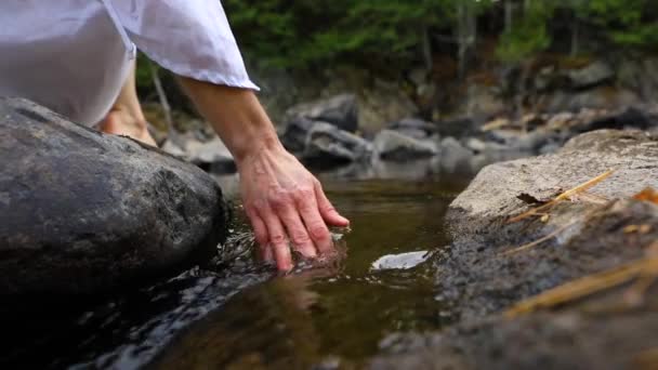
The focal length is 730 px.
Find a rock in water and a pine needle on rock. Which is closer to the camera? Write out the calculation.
Rock in water: pixel (329, 111), depth ≈ 486.0 cm
Pine needle on rock: pixel (563, 197), depth ≈ 68.3 cm
Depths: 68.3 < 486.0
Closer to the camera: pine needle on rock
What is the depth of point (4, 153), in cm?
65.7
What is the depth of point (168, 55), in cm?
78.1
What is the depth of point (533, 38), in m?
6.805
